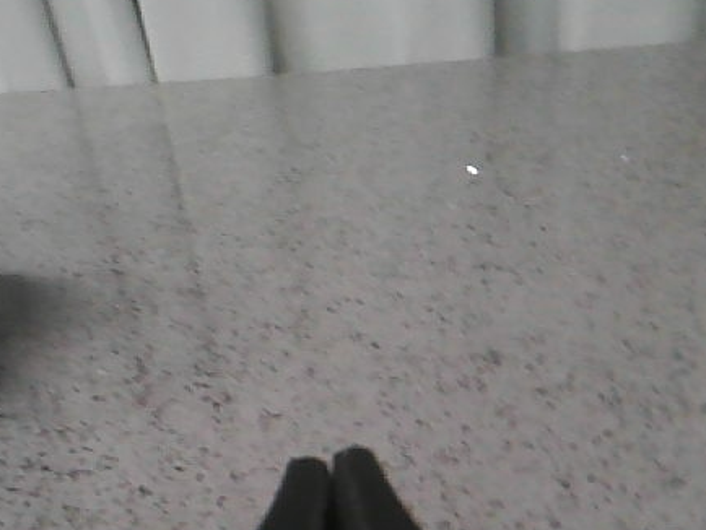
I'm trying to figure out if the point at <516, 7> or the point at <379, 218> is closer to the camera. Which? point at <379, 218>
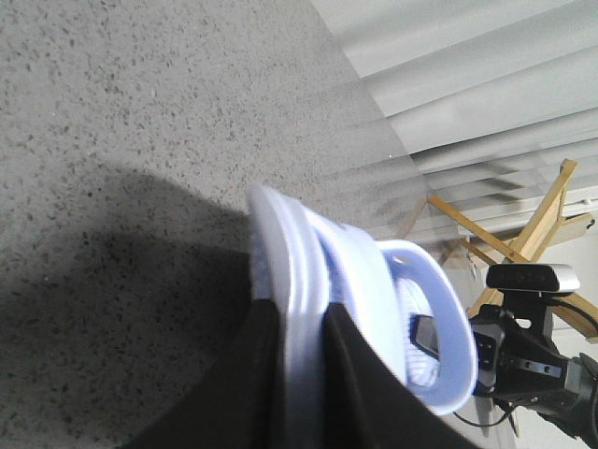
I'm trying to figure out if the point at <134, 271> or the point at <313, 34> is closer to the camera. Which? point at <134, 271>
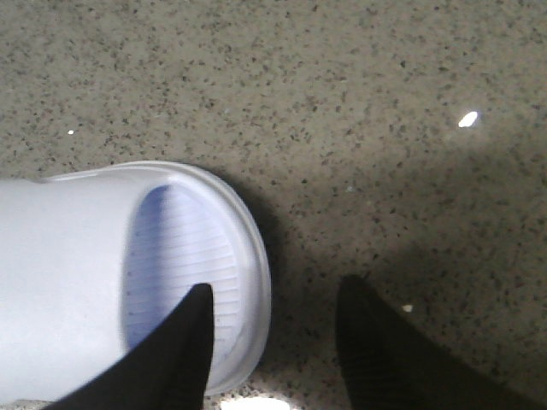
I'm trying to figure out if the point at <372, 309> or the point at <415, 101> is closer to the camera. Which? point at <372, 309>
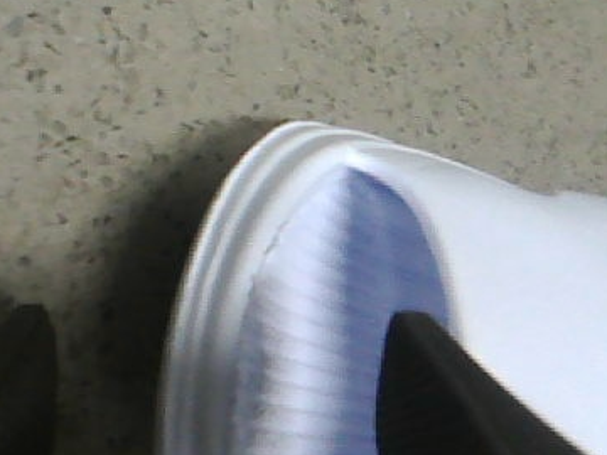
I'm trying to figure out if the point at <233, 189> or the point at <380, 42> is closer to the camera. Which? point at <233, 189>
